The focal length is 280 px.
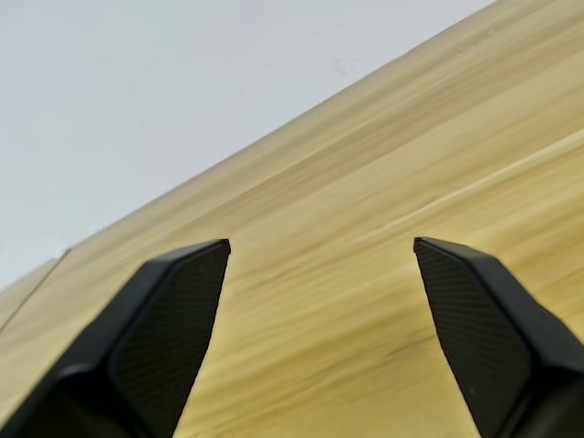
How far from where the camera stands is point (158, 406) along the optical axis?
6.0 centimetres

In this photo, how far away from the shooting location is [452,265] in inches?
2.93

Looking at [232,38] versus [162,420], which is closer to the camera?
[162,420]

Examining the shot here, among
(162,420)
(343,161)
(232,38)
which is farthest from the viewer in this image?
(232,38)

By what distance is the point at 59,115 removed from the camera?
50.1 cm

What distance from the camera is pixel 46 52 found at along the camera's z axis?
0.445 m

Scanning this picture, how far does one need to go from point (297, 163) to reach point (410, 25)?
1.124 ft

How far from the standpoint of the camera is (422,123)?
1.035ft

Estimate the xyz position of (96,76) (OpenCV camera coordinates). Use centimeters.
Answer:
(-34.8, -27.3, 47.5)

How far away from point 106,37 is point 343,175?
1.513 ft

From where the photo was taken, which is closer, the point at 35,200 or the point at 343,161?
the point at 343,161

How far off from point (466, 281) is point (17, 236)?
0.869 m

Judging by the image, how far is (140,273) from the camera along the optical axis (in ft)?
0.213

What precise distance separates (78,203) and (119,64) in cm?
30.8

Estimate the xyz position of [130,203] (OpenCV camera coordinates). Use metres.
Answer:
(-0.371, -0.069, 0.614)

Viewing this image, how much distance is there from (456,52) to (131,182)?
64.3 centimetres

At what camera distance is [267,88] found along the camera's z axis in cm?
51.8

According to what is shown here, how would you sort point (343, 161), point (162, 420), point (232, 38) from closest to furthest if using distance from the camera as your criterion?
point (162, 420)
point (343, 161)
point (232, 38)

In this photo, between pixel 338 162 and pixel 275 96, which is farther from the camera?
pixel 275 96

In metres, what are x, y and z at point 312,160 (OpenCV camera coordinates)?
(0.020, -0.104, 0.389)

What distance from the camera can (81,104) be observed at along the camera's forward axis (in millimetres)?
496

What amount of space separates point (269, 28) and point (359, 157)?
12.22 inches

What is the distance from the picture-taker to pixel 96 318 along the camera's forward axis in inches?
2.15
